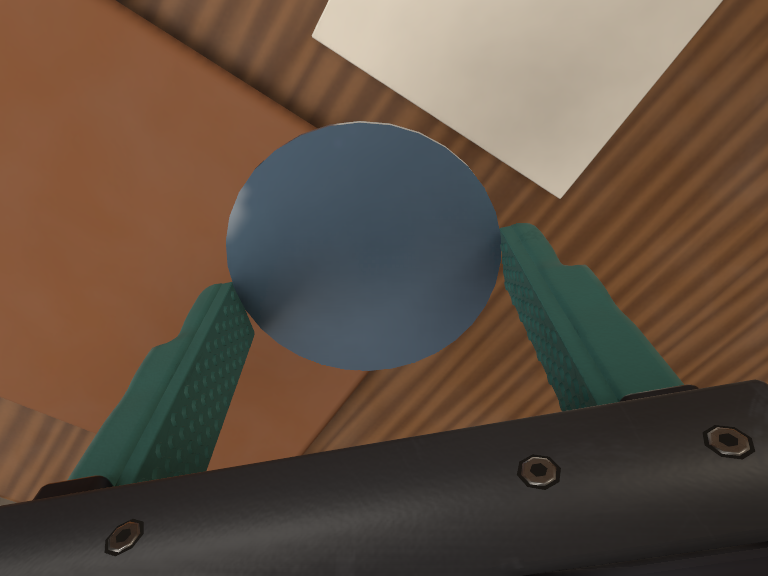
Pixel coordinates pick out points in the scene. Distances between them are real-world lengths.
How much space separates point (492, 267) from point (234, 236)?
0.247 ft

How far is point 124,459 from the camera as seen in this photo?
92 millimetres

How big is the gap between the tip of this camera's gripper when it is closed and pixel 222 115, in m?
0.104

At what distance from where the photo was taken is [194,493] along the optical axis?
65mm

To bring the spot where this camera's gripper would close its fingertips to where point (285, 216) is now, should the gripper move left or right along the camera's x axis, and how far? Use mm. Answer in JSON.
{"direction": "left", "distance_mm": 23}

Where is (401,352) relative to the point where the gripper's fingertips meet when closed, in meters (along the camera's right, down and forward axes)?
(0.010, 0.023, 0.011)

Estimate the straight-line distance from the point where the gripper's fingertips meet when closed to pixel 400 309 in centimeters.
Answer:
1.3

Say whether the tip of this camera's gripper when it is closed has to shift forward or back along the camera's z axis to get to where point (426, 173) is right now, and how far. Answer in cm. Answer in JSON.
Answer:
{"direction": "back", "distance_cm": 1.8}

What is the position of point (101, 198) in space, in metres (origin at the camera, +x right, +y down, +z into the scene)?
(-0.123, -0.039, 0.218)

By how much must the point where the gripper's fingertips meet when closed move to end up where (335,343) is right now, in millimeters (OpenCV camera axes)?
(-11, 19, 9)

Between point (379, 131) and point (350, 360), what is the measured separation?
0.074 metres

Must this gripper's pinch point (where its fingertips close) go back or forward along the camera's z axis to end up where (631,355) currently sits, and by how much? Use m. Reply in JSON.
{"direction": "back", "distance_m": 0.065}

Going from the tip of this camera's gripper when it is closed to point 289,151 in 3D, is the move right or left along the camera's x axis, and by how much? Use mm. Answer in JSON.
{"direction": "left", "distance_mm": 20}

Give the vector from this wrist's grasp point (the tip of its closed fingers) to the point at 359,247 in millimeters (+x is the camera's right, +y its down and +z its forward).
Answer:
(-3, -10, -8)

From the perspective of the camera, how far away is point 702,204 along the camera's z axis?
0.778 feet

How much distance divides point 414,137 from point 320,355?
7.5 centimetres

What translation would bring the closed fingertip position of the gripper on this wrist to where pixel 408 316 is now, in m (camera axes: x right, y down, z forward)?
(0.012, 0.010, 0.004)

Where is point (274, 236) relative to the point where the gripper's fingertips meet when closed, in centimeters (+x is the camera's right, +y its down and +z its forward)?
(-2.7, -1.3, -1.0)

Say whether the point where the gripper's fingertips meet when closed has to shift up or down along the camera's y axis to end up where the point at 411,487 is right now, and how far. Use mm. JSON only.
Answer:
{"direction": "down", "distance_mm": 25}

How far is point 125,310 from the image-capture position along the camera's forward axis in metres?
0.247
